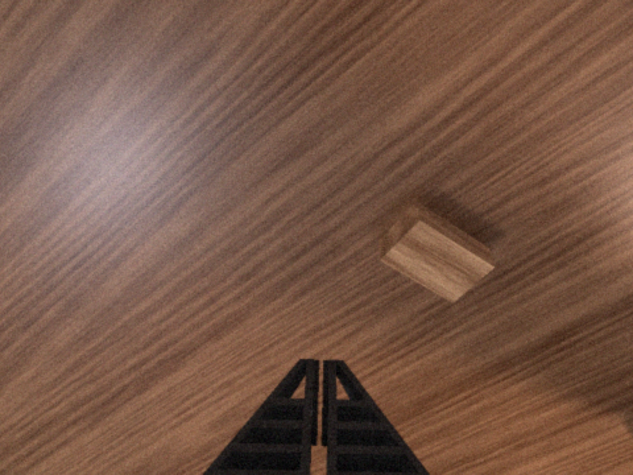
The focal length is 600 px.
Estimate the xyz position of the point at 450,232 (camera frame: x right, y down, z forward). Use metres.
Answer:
(0.056, -0.002, 0.247)

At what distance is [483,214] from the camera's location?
25.0 centimetres

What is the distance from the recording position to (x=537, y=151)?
0.23 m

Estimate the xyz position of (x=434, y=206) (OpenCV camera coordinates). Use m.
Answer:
(0.049, -0.013, 0.249)

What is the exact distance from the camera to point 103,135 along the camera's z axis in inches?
9.23

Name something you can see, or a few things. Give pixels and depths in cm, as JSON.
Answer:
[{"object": "block", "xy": [434, 253], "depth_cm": 24.7}]

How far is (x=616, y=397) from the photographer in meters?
0.32

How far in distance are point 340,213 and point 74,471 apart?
0.855ft

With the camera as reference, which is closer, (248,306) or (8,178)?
(8,178)

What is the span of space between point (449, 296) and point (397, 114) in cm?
8.6

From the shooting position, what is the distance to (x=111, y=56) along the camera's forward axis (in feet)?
0.70

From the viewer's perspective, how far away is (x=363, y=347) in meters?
0.30

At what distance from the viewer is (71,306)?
11.51 inches

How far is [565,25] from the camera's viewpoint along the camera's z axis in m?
0.20

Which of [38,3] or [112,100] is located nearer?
[38,3]

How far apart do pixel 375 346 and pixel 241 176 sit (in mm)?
116

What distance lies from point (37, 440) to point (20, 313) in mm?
108
